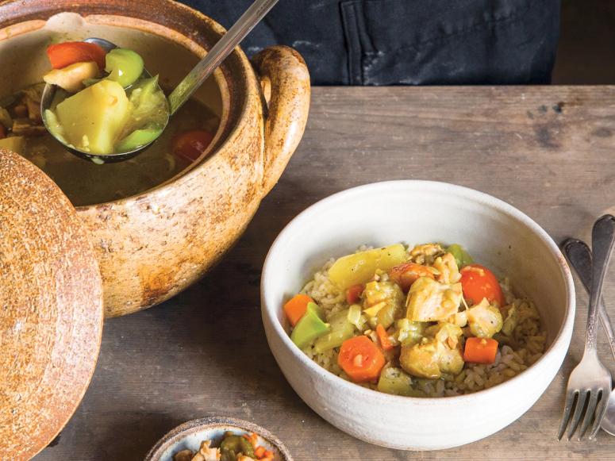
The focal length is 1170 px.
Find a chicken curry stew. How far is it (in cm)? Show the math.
Position in the image: (414, 322)
Edges: (283, 308), (543, 336)
Size in the image = sqrt((543 - 283)**2 + (336 - 308)**2) = 262 px
Physical size ~ 15.5 cm
Distance = focal length * physical size / size in the image = 1170 * 15.5 / 262 = 69.2 cm
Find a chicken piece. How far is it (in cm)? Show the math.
Position in the image: (434, 353)
Edges: (405, 370), (462, 334)
Size in the image = sqrt((462 - 405)**2 + (370 - 334)**2) = 67 px
Physical size ~ 3.9 cm
Distance = focal length * physical size / size in the image = 1170 * 3.9 / 67 = 68.1 cm
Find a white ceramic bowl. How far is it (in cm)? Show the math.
Position in the image: (416, 226)
Edges: (261, 283), (570, 326)
Size in the image = sqrt((570 - 261)**2 + (326 - 283)**2) = 312 px
Physical size ~ 19.2 cm
Distance = focal length * physical size / size in the image = 1170 * 19.2 / 312 = 72.0 cm
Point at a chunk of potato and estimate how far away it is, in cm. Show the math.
Position in the image: (365, 265)
Edges: (329, 278), (405, 251)
Size in the image = sqrt((405 - 329)**2 + (278 - 251)**2) = 81 px
Physical size ~ 5.0 cm
Distance = focal length * physical size / size in the image = 1170 * 5.0 / 81 = 72.2 cm
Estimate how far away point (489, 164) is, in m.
0.860
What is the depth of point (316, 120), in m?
0.900
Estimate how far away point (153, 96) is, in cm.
74.5
